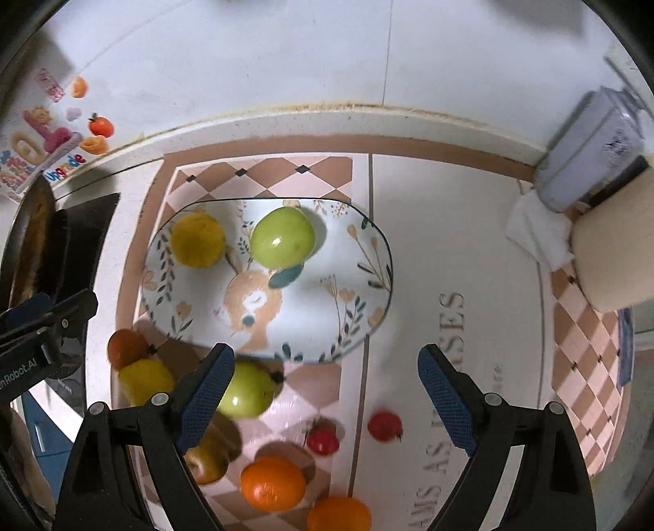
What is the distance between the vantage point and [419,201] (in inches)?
10.57

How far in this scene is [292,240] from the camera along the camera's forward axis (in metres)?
0.21

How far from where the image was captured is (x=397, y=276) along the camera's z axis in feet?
0.81

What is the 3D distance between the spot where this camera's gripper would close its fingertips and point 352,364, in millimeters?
114

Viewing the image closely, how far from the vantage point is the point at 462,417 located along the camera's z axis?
0.211 feet

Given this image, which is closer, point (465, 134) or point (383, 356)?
point (383, 356)

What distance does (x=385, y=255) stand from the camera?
8.91 inches

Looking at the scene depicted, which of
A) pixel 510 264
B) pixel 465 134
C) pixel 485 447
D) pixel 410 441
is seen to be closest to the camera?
pixel 485 447

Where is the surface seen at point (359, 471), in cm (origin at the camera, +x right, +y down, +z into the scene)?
(3.5, 19.8, 19.9)

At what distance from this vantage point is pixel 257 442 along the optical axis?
21.5 cm

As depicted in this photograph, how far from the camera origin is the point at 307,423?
0.22 m

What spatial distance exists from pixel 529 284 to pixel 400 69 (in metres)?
0.29

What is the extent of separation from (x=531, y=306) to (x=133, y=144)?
639 mm

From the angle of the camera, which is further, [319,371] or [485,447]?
[319,371]

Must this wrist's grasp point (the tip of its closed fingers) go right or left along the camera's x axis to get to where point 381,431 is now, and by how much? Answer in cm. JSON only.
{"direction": "right", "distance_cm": 4.9}

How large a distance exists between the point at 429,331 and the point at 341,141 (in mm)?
255

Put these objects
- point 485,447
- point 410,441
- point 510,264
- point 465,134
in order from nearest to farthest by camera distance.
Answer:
point 485,447, point 410,441, point 510,264, point 465,134

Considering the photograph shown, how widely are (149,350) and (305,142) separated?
335 mm

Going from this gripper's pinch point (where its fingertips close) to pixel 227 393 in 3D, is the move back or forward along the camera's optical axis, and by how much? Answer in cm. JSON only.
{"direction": "forward", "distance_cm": 5.5}

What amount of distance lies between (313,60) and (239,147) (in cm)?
16.5

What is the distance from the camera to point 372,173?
0.28 m

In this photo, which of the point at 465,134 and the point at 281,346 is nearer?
the point at 281,346

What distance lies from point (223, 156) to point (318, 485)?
429 mm

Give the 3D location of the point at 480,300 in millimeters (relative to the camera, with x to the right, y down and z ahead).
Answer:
(167, 25, 234)

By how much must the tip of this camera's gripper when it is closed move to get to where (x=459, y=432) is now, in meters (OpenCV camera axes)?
(0.043, 0.015, -0.065)

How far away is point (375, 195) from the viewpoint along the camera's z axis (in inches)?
10.79

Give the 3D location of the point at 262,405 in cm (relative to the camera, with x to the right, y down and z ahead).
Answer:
(-5.4, 11.0, 19.2)
